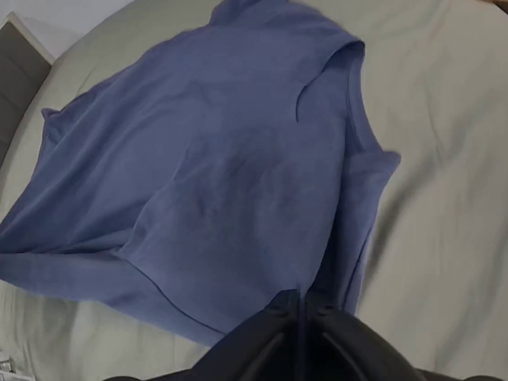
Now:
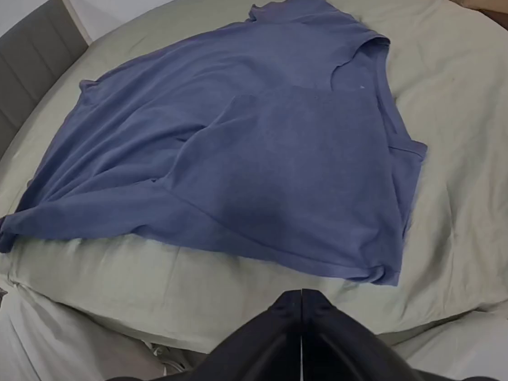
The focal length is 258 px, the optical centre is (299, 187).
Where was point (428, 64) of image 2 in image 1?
[439, 129]
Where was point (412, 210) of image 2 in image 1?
hidden
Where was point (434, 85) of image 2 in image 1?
[444, 175]
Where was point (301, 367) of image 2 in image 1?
on the gripper
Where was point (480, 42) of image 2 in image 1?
[504, 67]
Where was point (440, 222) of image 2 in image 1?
out of view
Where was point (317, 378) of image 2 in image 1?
on the gripper
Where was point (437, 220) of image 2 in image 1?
out of view
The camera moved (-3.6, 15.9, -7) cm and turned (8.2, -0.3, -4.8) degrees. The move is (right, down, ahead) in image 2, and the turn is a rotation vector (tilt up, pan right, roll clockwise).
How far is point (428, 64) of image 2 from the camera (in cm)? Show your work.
Same point in image 1: (439, 129)
Lens distortion: too large to triangulate
Depth by eye ≈ 30.6 cm
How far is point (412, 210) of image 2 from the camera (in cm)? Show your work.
Same point in image 1: hidden, so can't triangulate
Depth by eye ≈ 19.9 cm
